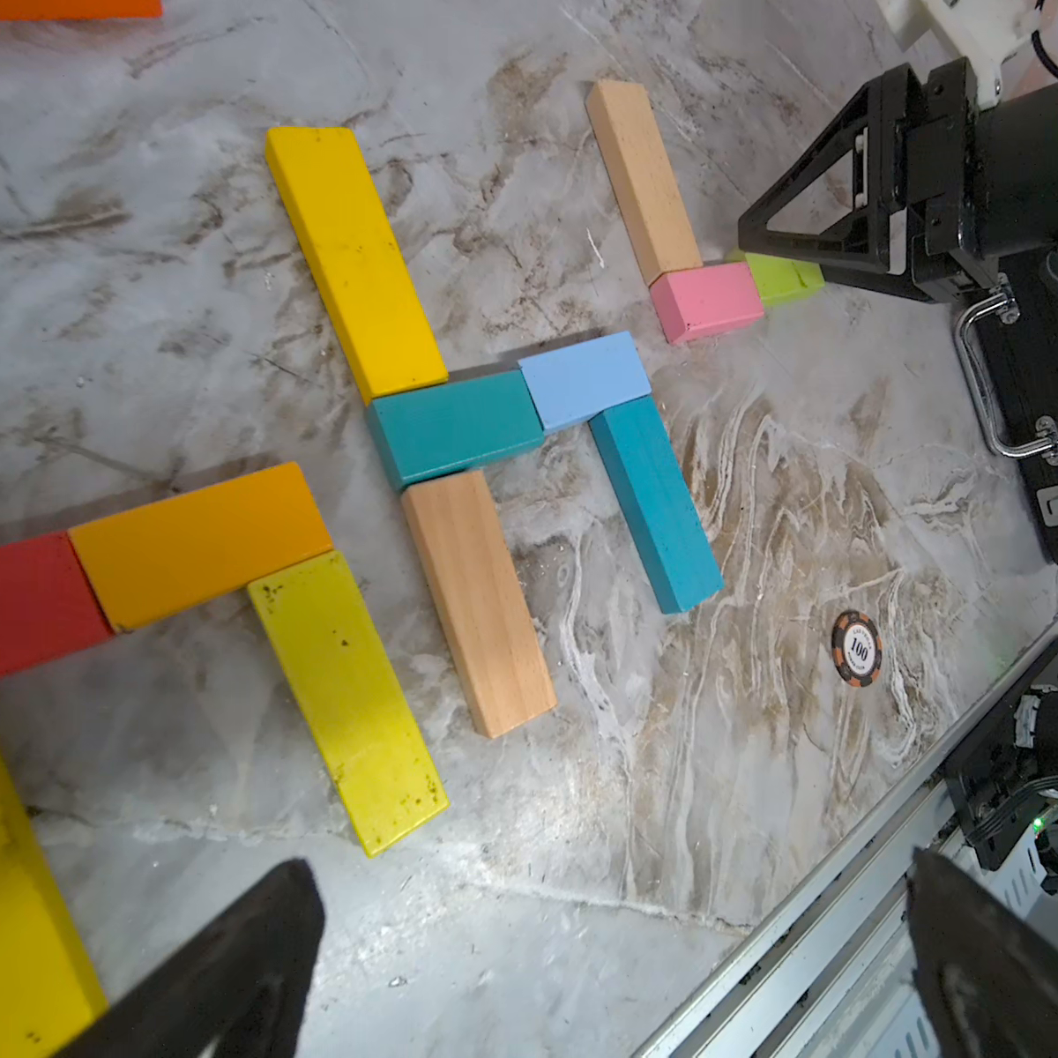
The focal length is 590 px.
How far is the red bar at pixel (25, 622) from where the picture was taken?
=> The red bar at pixel (25, 622) sits about 0.153 metres away.
